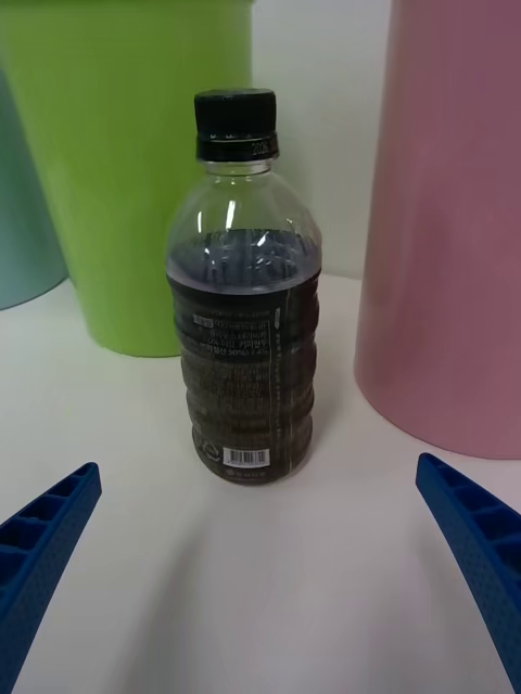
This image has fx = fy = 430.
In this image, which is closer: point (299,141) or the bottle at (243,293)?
The bottle at (243,293) sits closer.
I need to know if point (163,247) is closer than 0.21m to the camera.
No
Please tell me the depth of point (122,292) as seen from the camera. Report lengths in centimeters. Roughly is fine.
About 29cm from the camera.
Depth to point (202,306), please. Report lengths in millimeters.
Point (202,306) sits about 167mm away.
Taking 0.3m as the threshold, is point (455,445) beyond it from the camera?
No
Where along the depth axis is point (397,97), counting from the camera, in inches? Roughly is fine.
Roughly 7in.
